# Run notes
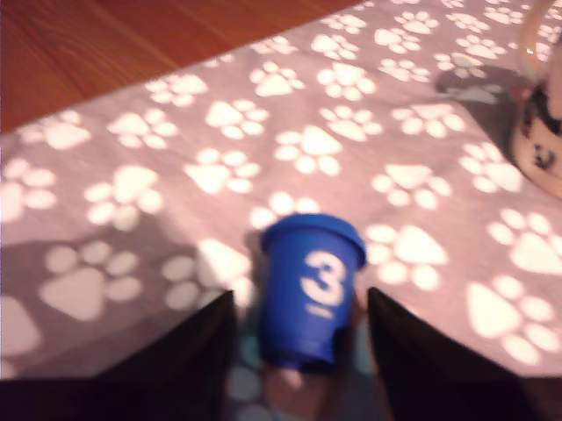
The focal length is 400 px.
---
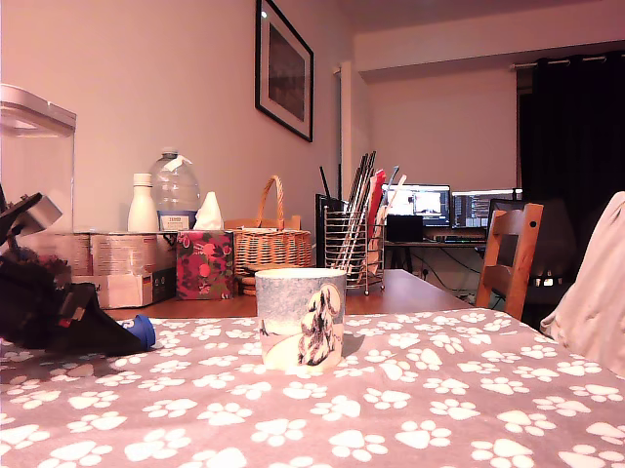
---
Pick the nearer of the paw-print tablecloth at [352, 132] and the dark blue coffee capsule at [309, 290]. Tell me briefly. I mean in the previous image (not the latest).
I'd say the dark blue coffee capsule.
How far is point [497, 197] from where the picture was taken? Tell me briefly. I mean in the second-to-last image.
Maybe 18.1 centimeters.
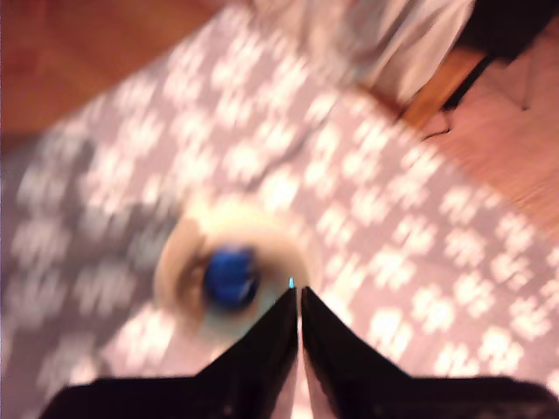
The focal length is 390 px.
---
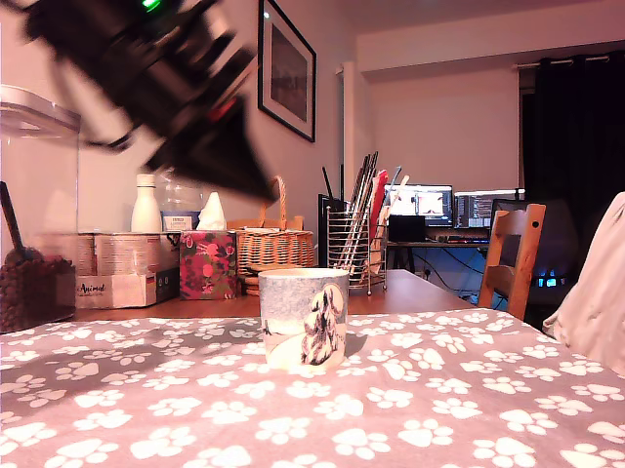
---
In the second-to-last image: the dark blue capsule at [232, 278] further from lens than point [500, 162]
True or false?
false
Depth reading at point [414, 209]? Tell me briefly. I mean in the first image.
Approximately 17.2 centimeters.
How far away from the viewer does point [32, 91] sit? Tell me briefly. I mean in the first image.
It's roughly 21.3 centimeters from the lens.
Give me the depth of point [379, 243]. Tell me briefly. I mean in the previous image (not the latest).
The camera is 31.8 centimeters from point [379, 243].
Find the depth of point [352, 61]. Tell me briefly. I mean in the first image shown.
Somewhere near 25.6 centimeters.
